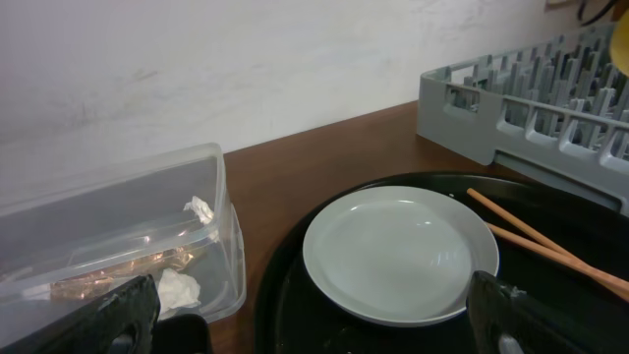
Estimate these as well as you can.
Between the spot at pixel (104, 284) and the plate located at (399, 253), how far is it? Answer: 30.5 centimeters.
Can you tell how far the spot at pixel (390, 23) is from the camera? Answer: 62.7 centimeters.
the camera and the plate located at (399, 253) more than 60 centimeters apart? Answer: Nope.
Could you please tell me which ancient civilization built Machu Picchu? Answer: The Inca
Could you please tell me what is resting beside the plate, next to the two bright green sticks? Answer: The two sticks beside the plate are actually light brown, not bright green.
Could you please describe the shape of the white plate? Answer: The white plate is round.
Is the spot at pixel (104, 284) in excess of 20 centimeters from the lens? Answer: Yep.
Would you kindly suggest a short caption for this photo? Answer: A plate and dish rack on a table
